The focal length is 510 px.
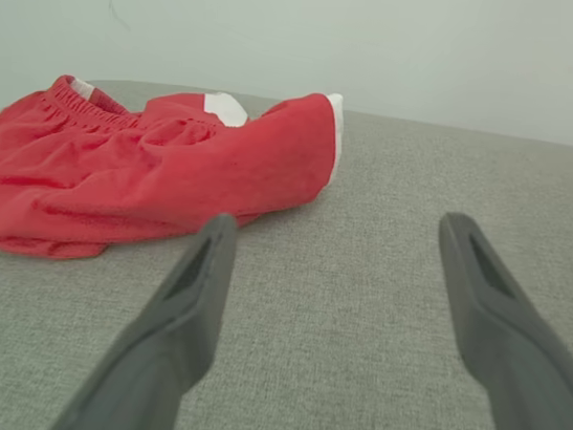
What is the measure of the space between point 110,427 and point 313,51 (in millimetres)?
608

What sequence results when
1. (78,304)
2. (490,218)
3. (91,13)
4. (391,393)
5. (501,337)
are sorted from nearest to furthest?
(501,337) → (391,393) → (78,304) → (490,218) → (91,13)

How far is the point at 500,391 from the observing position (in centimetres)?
7.7

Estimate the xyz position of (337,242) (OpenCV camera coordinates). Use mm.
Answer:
(31, 16, 291)

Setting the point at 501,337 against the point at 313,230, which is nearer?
the point at 501,337

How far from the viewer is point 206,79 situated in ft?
2.18

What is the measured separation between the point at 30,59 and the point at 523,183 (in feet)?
2.09

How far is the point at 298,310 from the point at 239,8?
0.47 meters

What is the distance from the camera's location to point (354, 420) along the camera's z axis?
0.678ft

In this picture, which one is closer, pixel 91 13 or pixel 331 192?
pixel 331 192

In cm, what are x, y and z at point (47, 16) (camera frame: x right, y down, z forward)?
(-30.0, -25.1, 65.8)

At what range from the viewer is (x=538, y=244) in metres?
0.30

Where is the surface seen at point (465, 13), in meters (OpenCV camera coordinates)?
(0.211, -0.238, 0.573)

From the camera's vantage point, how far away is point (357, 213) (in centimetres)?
31.6

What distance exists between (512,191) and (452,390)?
7.48 inches

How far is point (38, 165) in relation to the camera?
0.30 m

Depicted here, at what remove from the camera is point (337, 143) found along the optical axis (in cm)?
29.5

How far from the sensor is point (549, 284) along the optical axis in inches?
10.59

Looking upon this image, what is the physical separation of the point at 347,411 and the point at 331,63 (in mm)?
501

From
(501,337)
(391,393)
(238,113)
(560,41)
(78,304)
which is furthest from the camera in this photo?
(560,41)

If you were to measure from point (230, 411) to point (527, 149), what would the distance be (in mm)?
355

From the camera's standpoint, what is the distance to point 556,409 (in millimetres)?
65

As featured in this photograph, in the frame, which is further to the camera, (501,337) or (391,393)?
(391,393)
